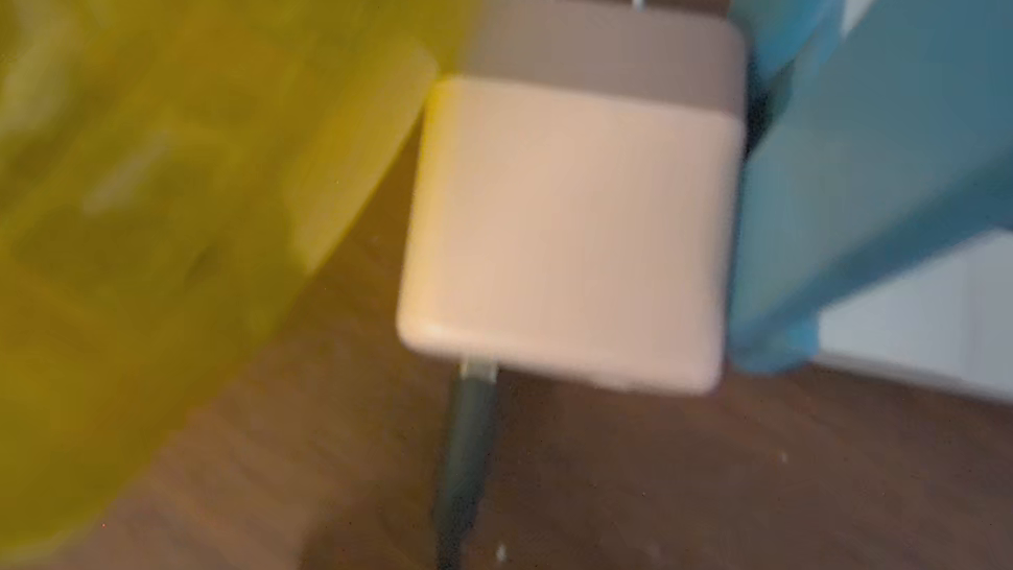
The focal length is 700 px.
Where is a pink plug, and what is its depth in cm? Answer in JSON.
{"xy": [571, 202], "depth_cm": 9.0}
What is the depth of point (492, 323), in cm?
8.8
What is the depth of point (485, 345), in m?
0.09
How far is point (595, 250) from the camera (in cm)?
8.9
